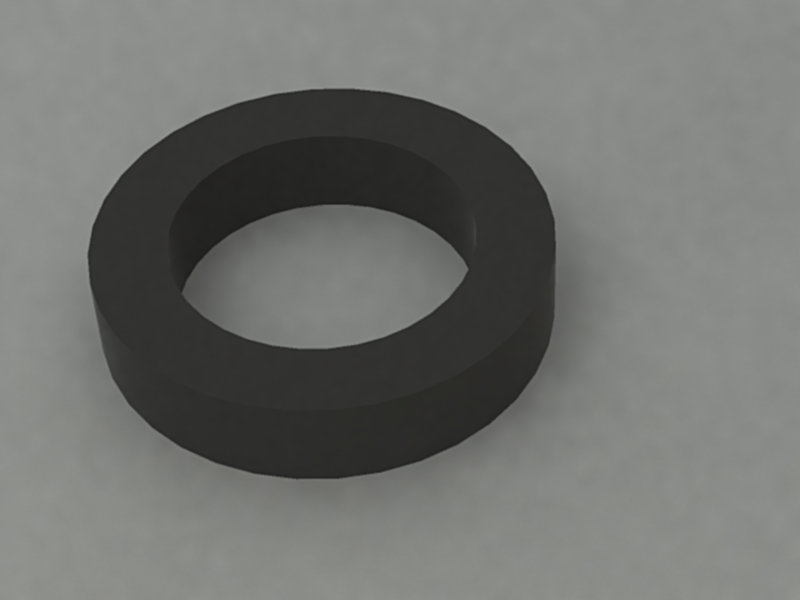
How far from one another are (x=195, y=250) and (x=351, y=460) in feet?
0.276

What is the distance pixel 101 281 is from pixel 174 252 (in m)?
0.026

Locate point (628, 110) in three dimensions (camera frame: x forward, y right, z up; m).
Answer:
(0.583, 0.063, 0.052)

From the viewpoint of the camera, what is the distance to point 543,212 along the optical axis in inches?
20.47

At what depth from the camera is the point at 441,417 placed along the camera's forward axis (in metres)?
0.489

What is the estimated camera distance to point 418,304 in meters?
0.533

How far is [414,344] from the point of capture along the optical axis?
489 mm

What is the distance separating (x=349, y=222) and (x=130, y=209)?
0.201 feet

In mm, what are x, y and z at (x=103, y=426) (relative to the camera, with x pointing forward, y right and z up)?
(507, -71, -30)

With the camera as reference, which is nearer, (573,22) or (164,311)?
(164,311)

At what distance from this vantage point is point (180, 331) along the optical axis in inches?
19.50

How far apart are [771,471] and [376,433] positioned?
0.303 feet

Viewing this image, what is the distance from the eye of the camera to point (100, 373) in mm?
520

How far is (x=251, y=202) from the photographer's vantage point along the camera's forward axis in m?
0.552

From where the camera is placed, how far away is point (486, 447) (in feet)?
1.634

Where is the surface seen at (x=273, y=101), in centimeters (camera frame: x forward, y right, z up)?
(55.4, -3.3, 5.2)

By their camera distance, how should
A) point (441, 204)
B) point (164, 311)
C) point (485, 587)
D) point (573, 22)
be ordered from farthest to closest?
point (573, 22) > point (441, 204) > point (164, 311) > point (485, 587)

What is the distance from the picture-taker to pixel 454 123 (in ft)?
1.788

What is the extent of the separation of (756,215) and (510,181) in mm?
70

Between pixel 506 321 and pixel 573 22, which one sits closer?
pixel 506 321

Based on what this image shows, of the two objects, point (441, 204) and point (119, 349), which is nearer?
point (119, 349)

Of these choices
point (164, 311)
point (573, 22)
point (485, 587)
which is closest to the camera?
point (485, 587)
